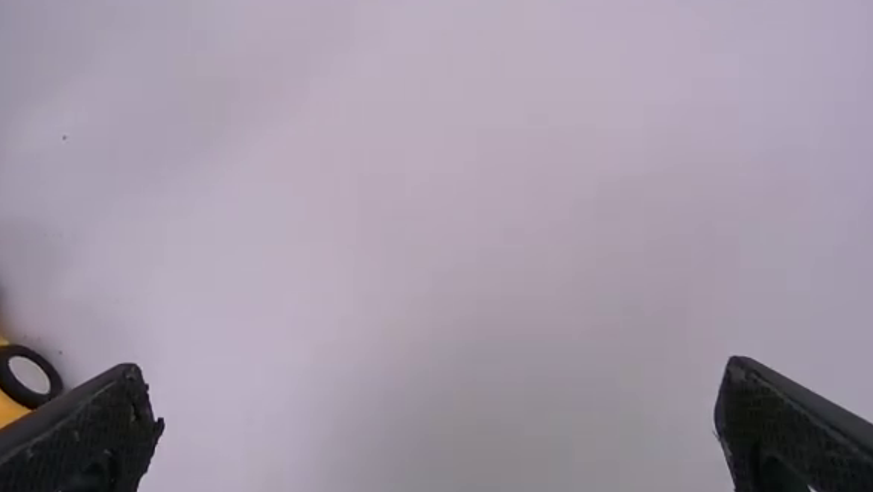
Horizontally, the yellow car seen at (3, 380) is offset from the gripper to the left.
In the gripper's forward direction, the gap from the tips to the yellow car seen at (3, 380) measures 6.8 centimeters.
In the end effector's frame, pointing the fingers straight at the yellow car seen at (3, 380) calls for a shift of 13.9 centimeters to the left and 6.7 centimeters down.
